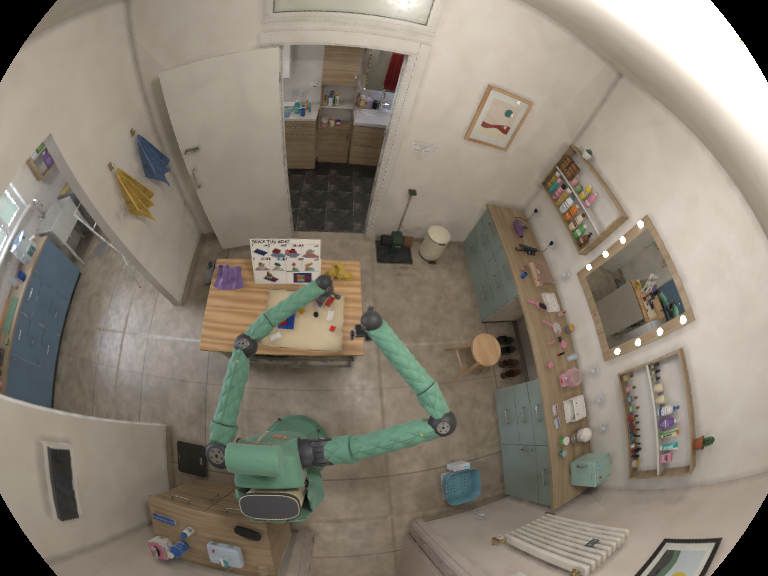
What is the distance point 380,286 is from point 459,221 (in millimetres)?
1133

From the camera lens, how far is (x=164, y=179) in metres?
1.392

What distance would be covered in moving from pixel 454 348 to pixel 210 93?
282.8cm

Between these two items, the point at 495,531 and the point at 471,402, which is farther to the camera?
the point at 471,402

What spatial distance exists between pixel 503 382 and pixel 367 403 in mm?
1423

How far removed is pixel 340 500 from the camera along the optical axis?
1.663m

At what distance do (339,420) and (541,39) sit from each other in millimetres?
3301

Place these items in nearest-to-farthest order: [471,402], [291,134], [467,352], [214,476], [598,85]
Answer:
[598,85] < [214,476] < [471,402] < [467,352] < [291,134]

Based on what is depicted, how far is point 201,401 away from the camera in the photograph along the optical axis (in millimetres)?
1786

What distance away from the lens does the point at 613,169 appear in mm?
1363

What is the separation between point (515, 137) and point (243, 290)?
7.790 ft

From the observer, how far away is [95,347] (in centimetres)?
160.3

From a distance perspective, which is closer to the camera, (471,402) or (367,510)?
(367,510)

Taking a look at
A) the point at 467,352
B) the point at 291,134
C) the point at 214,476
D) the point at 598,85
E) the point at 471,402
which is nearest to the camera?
the point at 598,85

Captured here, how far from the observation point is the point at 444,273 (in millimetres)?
2904

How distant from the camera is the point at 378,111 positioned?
111.29 inches

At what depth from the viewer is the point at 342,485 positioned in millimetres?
1733

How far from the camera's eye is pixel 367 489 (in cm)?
175.1

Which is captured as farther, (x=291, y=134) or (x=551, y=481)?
(x=291, y=134)

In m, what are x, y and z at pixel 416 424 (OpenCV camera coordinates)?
(0.126, 0.529, 0.918)

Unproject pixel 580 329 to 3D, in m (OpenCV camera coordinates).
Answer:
(1.702, 0.359, 1.812)

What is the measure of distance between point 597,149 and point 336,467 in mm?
3462

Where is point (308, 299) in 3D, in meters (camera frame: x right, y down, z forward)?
(-0.365, 0.056, 1.235)
